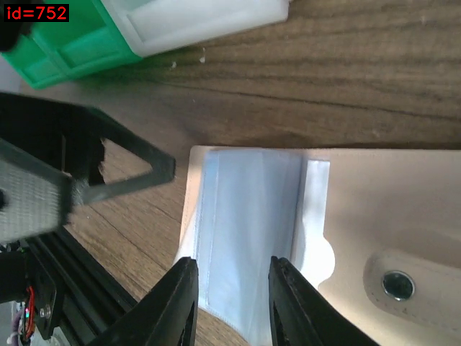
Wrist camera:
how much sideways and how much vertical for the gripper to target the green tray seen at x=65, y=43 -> 16.1 centimeters to the left, then 7.1 centimeters up.
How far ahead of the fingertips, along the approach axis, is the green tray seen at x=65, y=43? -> ~21.9 centimeters.
